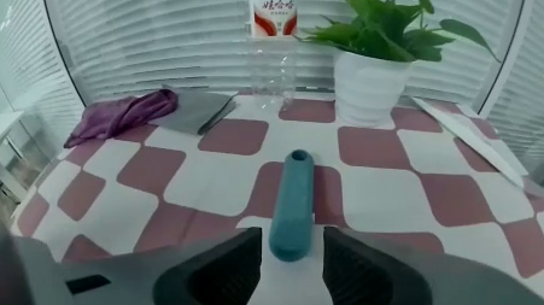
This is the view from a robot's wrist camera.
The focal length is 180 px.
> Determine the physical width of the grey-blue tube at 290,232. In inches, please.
My estimate is 1.1 inches.
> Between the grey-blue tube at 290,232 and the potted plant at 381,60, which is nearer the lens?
The grey-blue tube is closest.
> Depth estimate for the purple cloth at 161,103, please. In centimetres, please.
It's about 26.7 centimetres away.
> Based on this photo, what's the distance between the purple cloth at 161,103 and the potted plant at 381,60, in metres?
Estimated: 0.332 metres.
